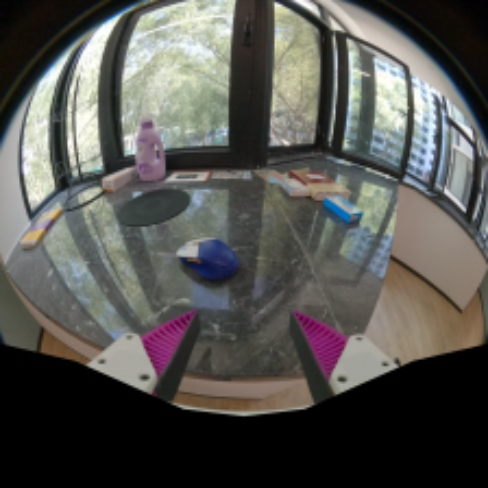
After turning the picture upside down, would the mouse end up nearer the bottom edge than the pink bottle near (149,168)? No
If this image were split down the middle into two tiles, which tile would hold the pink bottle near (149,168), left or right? Left
